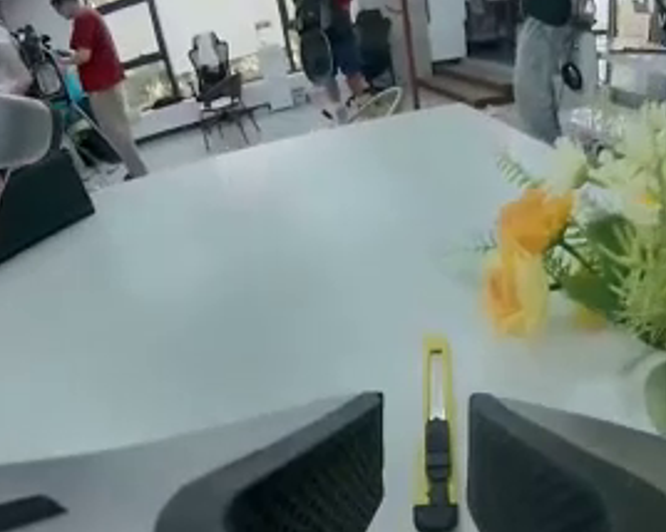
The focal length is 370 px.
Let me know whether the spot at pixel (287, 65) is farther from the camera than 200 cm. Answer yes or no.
yes
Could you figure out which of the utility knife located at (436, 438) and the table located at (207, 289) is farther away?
the table
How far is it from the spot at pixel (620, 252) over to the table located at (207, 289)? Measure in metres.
around 0.279 m
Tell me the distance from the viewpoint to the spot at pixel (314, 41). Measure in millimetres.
around 2901 mm
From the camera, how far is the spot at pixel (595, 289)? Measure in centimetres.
around 14.6 cm
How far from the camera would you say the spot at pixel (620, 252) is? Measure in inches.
around 5.1 in
